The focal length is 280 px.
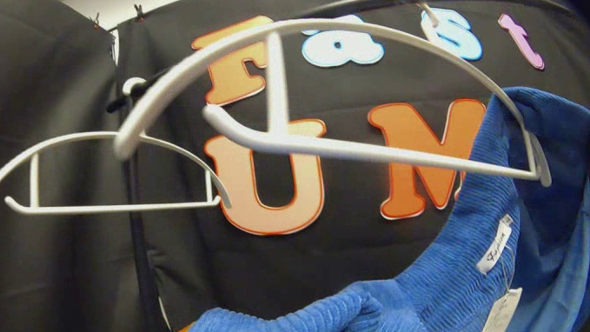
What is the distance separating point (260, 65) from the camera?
2.545 feet

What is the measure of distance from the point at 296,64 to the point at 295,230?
52.7 centimetres

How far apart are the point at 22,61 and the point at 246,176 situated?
72.4 centimetres

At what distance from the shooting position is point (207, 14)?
83.3cm

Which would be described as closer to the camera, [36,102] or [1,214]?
[1,214]

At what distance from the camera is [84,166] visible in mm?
579

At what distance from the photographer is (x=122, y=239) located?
2.106 feet

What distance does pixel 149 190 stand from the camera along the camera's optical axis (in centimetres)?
72.0

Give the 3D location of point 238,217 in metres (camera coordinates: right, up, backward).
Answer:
(-0.154, -0.163, -0.747)

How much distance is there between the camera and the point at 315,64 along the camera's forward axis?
757mm

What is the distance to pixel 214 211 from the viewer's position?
763 mm

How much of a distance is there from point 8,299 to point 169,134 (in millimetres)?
695

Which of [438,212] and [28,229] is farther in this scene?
[438,212]

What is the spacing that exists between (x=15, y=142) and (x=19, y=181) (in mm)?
101

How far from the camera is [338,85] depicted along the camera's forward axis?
2.432ft

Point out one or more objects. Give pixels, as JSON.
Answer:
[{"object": "blue garment", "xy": [444, 279]}, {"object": "white hanger", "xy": [322, 88]}]

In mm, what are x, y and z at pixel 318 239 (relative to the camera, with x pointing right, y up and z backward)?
(69, -217, -714)

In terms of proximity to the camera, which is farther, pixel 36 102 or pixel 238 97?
pixel 238 97
